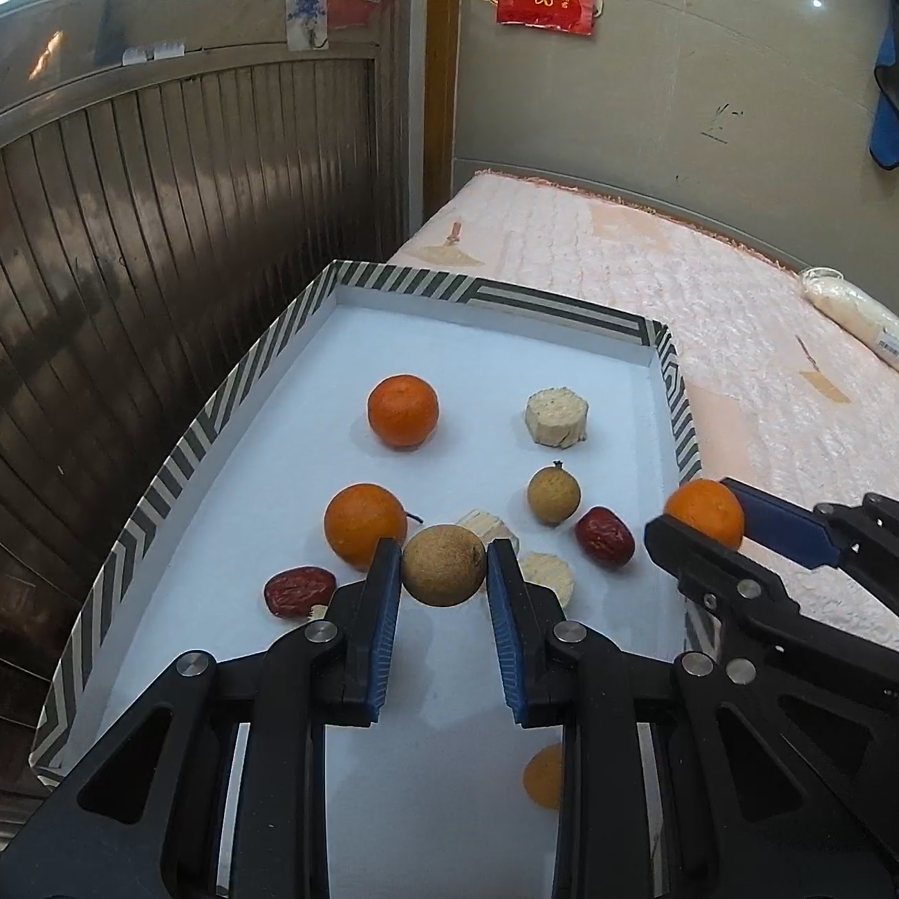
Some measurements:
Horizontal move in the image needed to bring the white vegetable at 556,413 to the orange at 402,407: left.
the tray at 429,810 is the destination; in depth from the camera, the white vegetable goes closer
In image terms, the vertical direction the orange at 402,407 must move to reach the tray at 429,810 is down.
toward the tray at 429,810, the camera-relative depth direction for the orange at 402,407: closer
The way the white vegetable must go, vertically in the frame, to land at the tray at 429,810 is down.
